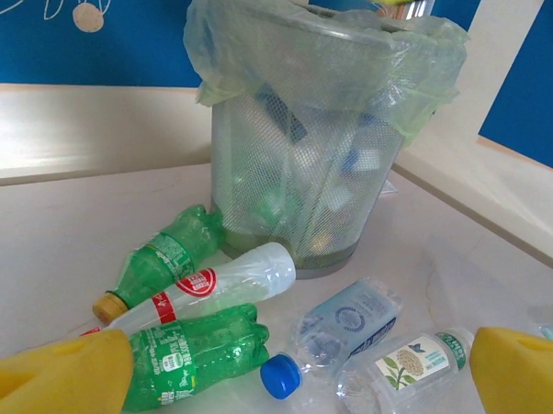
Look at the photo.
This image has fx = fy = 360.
1. Pretend the robot grabs the white bottle at (389, 383) and brings it to the green bottle at (182, 356). Does the gripper carry it left or right in the frame?
left
2. Someone wants to drag the white bottle at (389, 383) to the blue cap at (280, 374). Do they drag it right or left in the picture?
left
